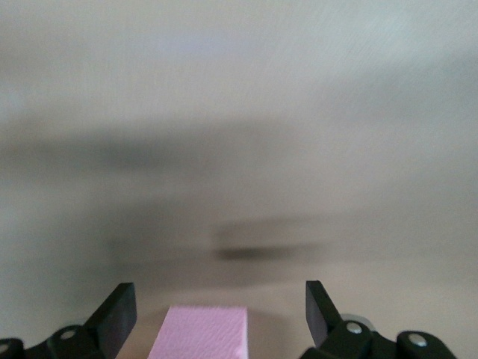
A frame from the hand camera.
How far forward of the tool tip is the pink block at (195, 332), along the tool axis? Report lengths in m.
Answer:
0.026m
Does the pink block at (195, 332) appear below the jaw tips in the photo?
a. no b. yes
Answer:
b
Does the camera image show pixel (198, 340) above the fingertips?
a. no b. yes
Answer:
a
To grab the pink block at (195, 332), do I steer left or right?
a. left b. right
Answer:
a
